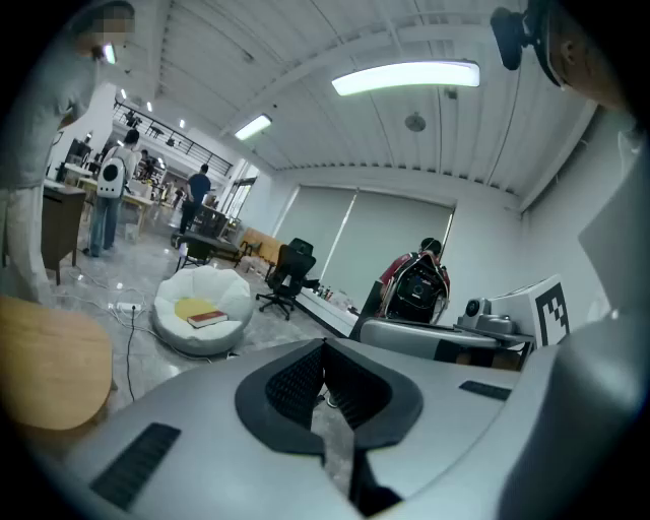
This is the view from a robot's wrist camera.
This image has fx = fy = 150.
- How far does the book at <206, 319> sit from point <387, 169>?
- 3.15 m
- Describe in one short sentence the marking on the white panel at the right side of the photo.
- It has a black and white square marker pattern made of blocky shapes.
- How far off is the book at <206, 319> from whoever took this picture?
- 0.98 m
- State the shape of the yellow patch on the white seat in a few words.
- Roughly round
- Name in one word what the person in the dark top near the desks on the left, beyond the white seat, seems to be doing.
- Walking
